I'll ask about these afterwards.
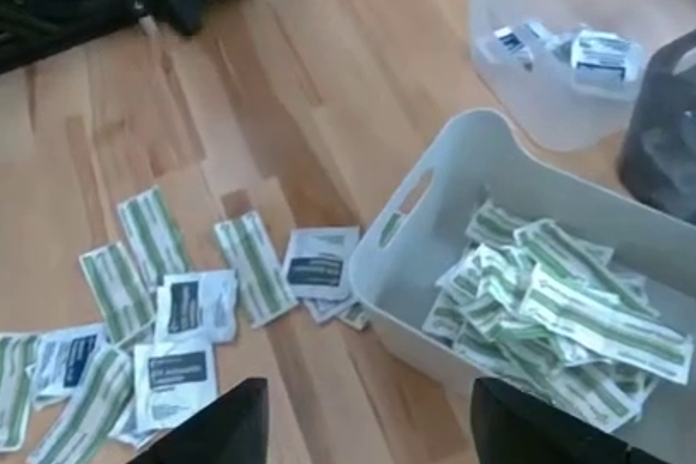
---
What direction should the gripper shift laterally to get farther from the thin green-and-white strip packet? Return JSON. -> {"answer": "right"}
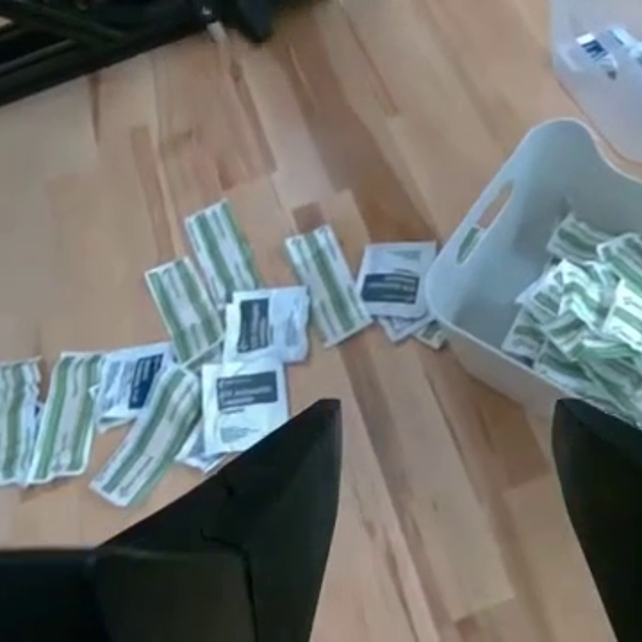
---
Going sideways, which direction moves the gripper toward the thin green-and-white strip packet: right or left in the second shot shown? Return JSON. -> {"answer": "left"}
